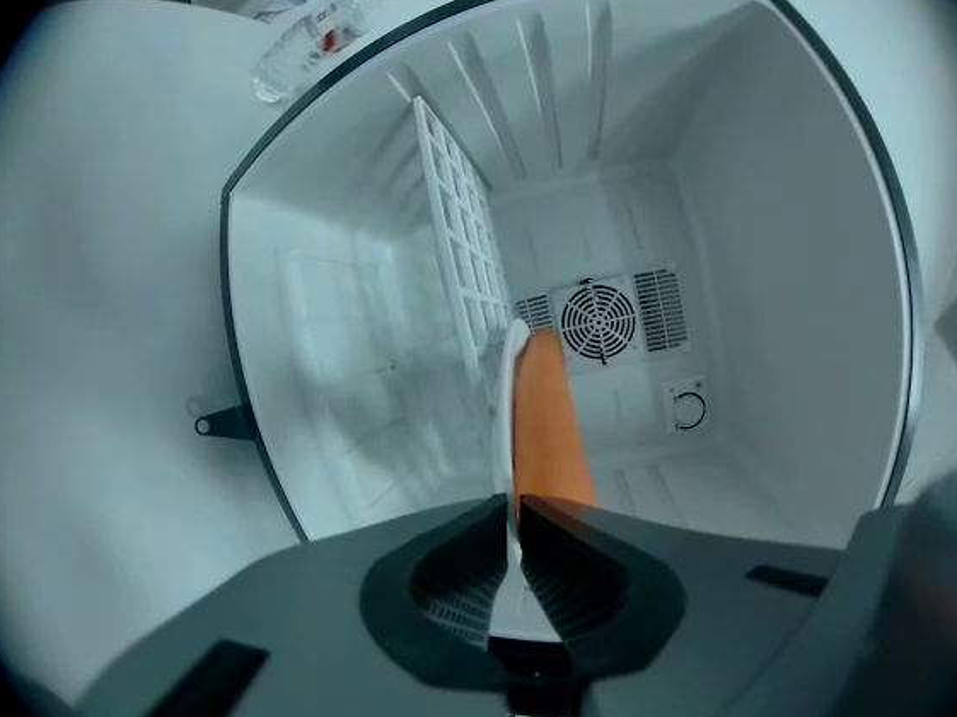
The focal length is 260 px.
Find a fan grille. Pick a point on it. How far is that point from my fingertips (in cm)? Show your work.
Where the fingertips would meet: at (527, 487), depth: about 11.0 cm
Fan grille: at (597, 316), depth: about 26.2 cm
Ahead = object depth - fingertip depth = 26.2 - 11.0 = 15.2 cm
Right of the fingertips: about 8.5 cm
Down from the fingertips: about -10.9 cm
Total distance = sqrt(ahead^2 + right^2 + down^2) = sqrt(15.2^2 + 8.5^2 + (-10.9)^2) = 20.5 cm
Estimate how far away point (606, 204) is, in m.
0.244
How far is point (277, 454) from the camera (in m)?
0.152
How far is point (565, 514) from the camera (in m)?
0.087
